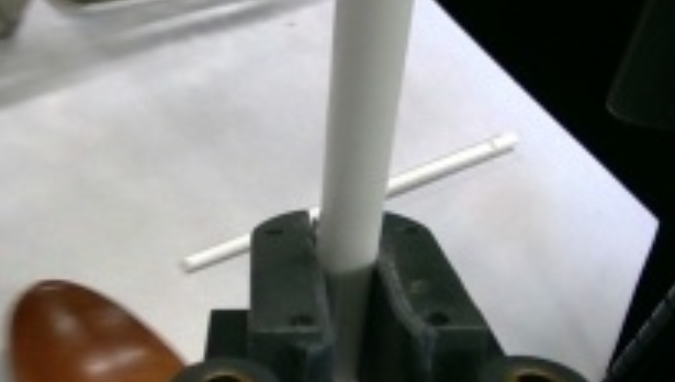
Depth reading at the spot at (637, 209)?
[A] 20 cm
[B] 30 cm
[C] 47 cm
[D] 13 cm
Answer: C
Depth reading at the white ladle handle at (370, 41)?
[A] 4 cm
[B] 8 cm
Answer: B
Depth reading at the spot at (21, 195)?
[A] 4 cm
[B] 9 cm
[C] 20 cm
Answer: C
